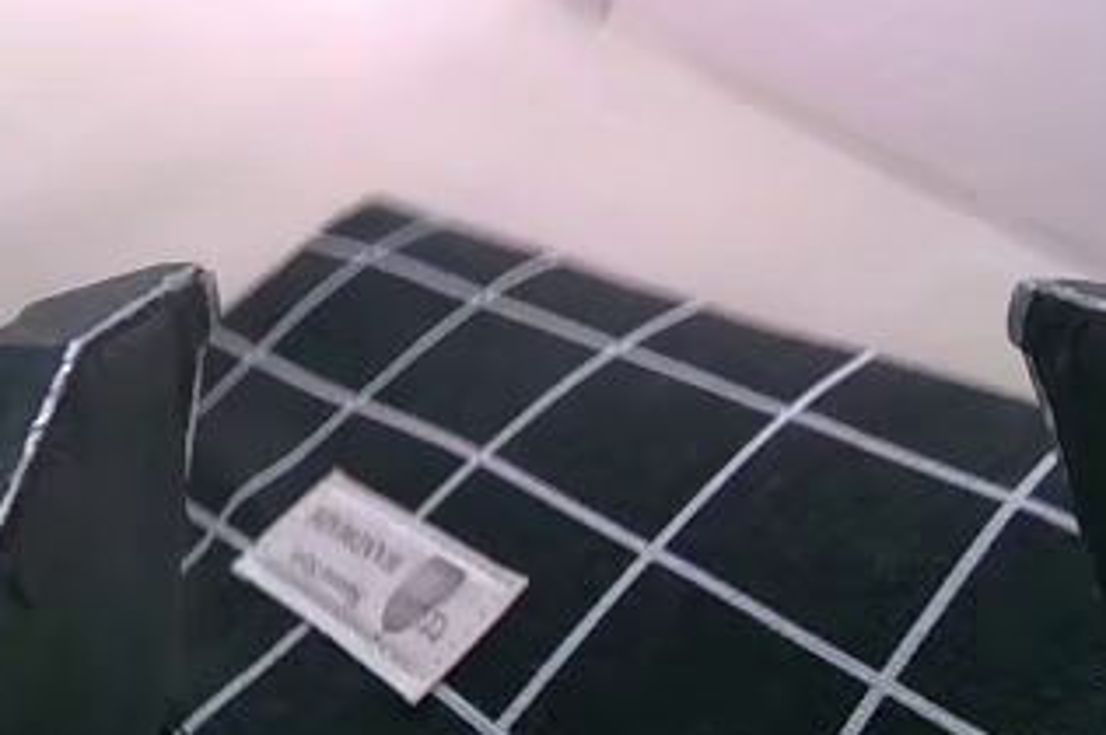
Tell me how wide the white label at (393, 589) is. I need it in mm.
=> 26 millimeters.
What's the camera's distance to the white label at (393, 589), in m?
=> 0.25 meters.
